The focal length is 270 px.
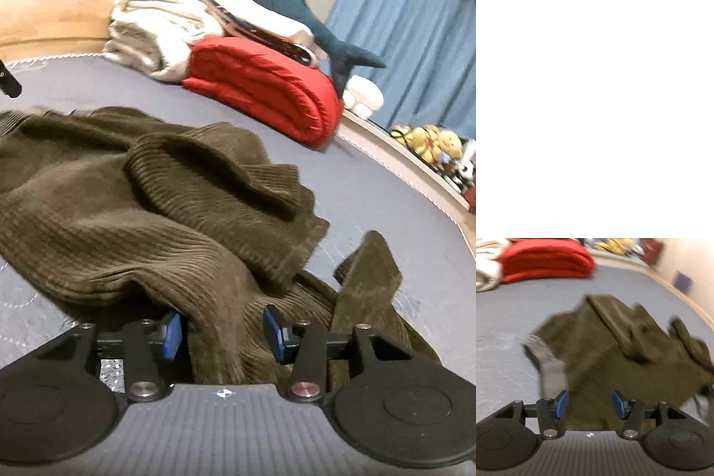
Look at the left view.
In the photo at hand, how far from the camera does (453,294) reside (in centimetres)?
51.3

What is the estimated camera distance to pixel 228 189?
0.334m

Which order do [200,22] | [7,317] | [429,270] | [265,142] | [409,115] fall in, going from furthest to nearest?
[409,115], [200,22], [265,142], [429,270], [7,317]

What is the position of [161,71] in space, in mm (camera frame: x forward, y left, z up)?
(912, 293, 661)

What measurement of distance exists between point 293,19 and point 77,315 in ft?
3.988

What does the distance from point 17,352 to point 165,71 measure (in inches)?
42.19

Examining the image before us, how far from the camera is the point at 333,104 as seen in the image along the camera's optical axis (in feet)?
2.880

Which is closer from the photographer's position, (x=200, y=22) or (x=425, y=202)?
(x=200, y=22)

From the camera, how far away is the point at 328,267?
0.388 meters

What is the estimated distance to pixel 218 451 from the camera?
0.039m

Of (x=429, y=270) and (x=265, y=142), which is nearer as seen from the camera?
(x=429, y=270)

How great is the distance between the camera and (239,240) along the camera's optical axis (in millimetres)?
281

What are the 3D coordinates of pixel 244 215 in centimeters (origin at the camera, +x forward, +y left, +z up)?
(32.0, -0.7, 2.6)

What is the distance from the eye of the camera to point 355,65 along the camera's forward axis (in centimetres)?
81.5

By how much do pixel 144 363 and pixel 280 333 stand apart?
0.049m

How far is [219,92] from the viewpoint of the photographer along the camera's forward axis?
92.5 cm

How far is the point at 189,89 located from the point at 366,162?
0.824 m

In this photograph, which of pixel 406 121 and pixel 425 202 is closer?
pixel 425 202

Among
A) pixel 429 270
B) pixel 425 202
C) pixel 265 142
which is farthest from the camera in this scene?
pixel 425 202

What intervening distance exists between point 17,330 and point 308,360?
21.9cm

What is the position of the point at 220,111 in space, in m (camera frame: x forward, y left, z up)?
(0.847, 0.055, 0.421)

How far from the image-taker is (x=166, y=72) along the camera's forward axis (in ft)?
2.997

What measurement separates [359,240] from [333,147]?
719 millimetres
